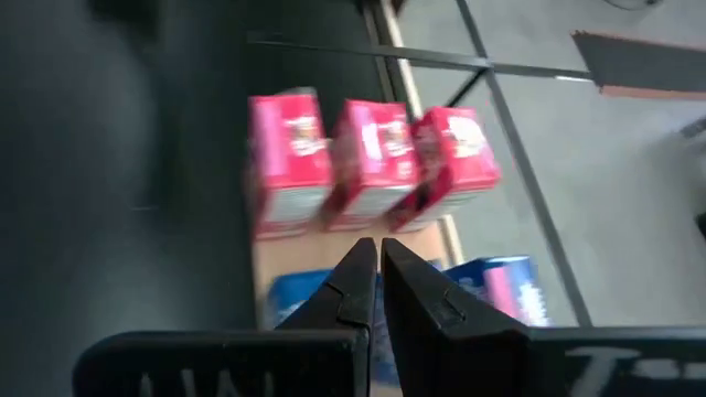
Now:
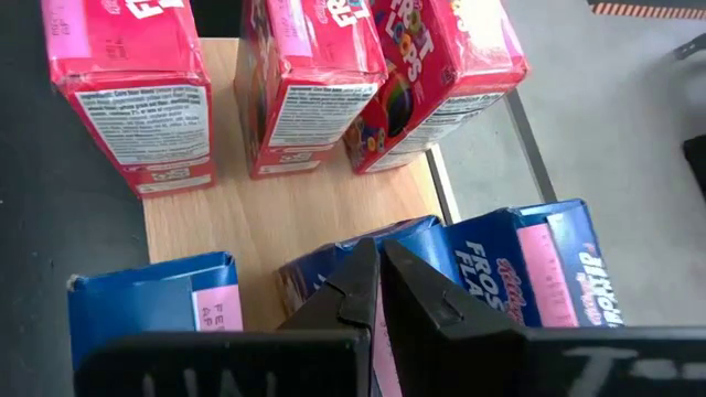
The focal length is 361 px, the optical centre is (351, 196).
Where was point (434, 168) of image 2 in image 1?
[445, 229]
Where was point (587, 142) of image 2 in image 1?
[598, 211]
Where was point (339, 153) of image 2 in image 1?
[383, 219]
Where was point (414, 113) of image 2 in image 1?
[430, 199]
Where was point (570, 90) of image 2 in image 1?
[581, 162]
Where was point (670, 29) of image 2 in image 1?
[674, 110]
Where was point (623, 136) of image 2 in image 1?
[635, 206]
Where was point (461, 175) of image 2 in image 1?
[476, 237]
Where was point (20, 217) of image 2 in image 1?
[171, 249]
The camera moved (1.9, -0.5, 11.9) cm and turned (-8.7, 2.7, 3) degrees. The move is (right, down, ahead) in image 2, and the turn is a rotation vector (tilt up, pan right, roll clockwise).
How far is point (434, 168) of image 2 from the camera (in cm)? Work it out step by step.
Match in image 1: (445, 229)
Lens distortion: small
With the camera's turn undone = (445, 229) rotated by (8.7, -2.7, -3) degrees = (427, 170)
Disparity in x = 427 - 434 = -7 px, too small to triangulate
Depth ~ 31.9 cm
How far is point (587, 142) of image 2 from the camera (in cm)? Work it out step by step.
Match in image 1: (598, 211)
Lens distortion: small
With the camera's turn undone = (598, 211) rotated by (8.7, -2.7, -3) degrees = (575, 144)
Disparity in x = 575 - 587 = -12 px
Pixels from centre = 575 - 351 = 224 px
Depth = (focal length * move right - pixels from centre * move ahead) / disparity = (361 * 1.9 - 224 * 11.9) / (-12) = (685.9 - 2665.6) / (-12) = -1979.7 / (-12) = 165.0 cm
